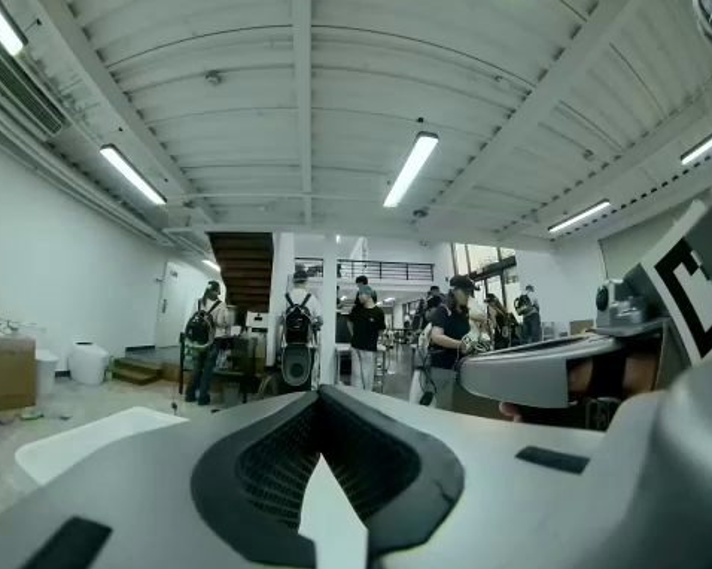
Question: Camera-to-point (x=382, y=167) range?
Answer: approx. 2.6 m

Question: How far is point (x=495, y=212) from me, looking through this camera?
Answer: approx. 3.6 m

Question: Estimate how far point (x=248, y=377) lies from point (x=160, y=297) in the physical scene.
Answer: approx. 3.1 m

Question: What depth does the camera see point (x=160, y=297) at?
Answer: approx. 3.9 m

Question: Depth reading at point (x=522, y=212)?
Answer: approx. 3.6 m

